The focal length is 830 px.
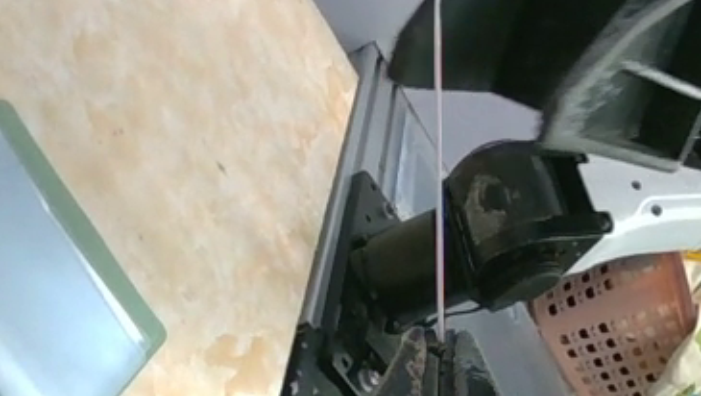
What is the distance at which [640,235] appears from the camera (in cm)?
48.9

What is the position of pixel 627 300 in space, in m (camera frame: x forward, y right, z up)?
(0.878, 0.303, -0.112)

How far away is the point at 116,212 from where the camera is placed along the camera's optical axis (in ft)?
1.160

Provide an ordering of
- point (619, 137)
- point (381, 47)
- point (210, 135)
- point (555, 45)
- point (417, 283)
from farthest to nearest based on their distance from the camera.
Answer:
1. point (381, 47)
2. point (417, 283)
3. point (210, 135)
4. point (555, 45)
5. point (619, 137)

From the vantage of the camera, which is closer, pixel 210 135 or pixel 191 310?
pixel 191 310

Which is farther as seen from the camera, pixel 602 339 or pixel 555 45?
pixel 602 339

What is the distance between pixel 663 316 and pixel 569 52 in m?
0.689

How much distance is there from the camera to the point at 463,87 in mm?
251

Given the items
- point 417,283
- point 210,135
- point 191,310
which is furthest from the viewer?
point 417,283

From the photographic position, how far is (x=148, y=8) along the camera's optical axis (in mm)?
445

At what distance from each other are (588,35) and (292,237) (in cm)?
26.7

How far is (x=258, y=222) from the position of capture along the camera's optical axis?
18.09 inches

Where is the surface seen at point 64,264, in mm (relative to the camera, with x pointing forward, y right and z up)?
(293, -96, -23)

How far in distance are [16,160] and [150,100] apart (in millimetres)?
128

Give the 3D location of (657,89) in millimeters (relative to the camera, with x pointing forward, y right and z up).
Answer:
(238, 91, 32)

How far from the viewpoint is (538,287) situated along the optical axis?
0.474m

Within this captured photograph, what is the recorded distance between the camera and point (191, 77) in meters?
0.454

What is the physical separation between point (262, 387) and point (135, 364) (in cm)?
10.1

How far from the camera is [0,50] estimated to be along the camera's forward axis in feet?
1.081

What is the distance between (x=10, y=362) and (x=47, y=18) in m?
0.164

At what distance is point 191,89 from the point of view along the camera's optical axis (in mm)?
449

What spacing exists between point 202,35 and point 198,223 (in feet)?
0.436

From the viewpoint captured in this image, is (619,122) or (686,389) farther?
(686,389)
